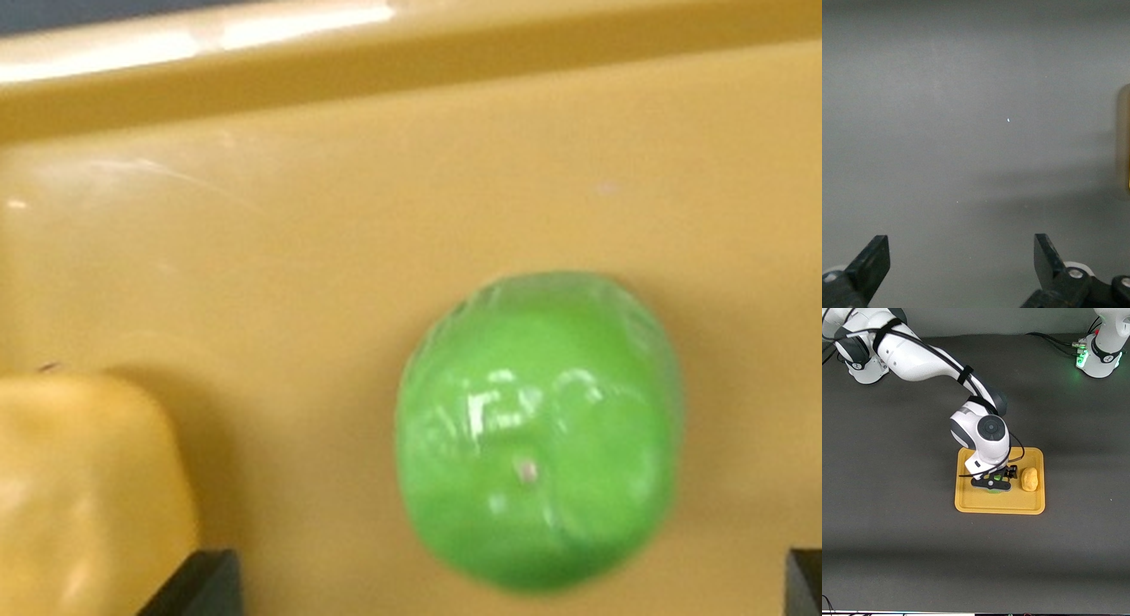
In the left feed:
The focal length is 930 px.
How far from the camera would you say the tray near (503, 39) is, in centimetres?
22.9 centimetres.

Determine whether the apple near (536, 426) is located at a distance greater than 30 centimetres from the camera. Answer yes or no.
No.

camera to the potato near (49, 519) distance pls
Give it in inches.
8.9 inches.

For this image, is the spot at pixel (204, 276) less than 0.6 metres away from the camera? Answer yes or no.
Yes.

